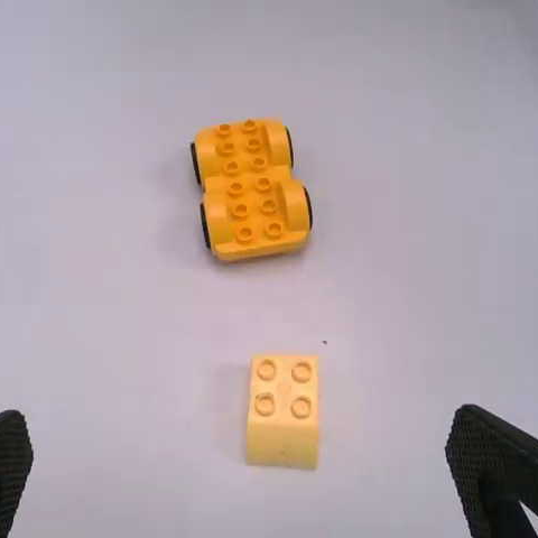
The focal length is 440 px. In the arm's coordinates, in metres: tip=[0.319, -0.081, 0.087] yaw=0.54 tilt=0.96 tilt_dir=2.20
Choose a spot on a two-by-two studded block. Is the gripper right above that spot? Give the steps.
Two-by-two studded block: pixel (283, 430)
Spot straight below the gripper: (273, 475)
Offset right in the image ≈ 0.006 m
Offset up in the image ≈ 0.016 m
Image right, in the arm's axes = (cos(yaw), sin(yaw)) = (cos(0.54), sin(0.54)) = (0.858, 0.514)
Image up, in the arm's axes = (-sin(yaw), cos(yaw)) = (-0.514, 0.858)
Move = offset right × image right + offset up × image up = 0.006 × (0.858, 0.514) + 0.016 × (-0.514, 0.858) = (-0.003, 0.017) m
New position = tip + move = (0.319, -0.081) + (-0.003, 0.017) = (0.316, -0.064) m
Length of the move = √((-0.003)² + 0.017²) = 0.017 m
Lined up (within 0.02 m)? 0.017 < 0.02, so yes
